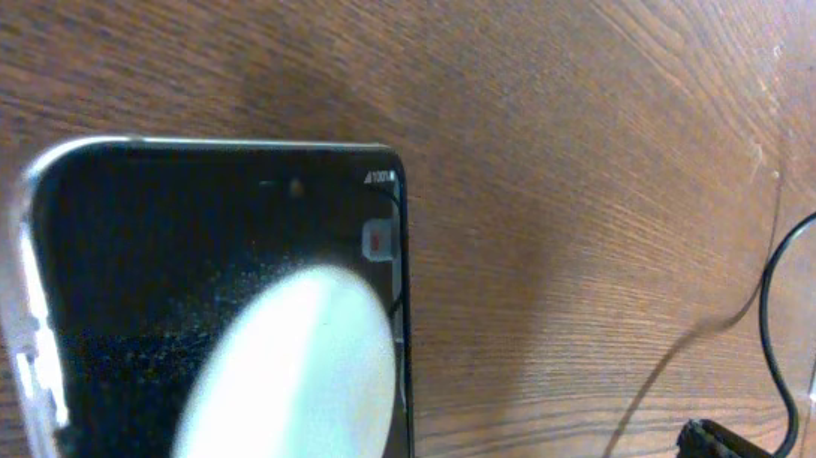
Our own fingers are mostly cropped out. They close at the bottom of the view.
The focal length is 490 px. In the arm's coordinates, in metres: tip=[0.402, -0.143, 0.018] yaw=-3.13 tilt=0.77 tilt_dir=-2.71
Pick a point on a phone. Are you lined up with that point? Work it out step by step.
Phone: pixel (169, 223)
Spot straight below the gripper: (380, 387)
Error right in the picture ≈ -0.046 m
Error up in the picture ≈ 0.045 m
Picture right, in the arm's axes = (cos(yaw), sin(yaw)) = (cos(-3.13), sin(-3.13)) = (-1.000, -0.012)
Picture up, in the arm's axes = (-sin(yaw), cos(yaw)) = (0.012, -1.000)
Move = error right × picture right + error up × picture up = -0.046 × (-1.000, -0.012) + 0.045 × (0.012, -1.000) = (0.047, -0.044) m
New position = tip + move = (0.402, -0.143) + (0.047, -0.044) = (0.449, -0.187) m
Distance to move = √(0.047² + (-0.044)²) = 0.064 m
Lined up (within 0.02 m)? 0.064 ≥ 0.02, so no
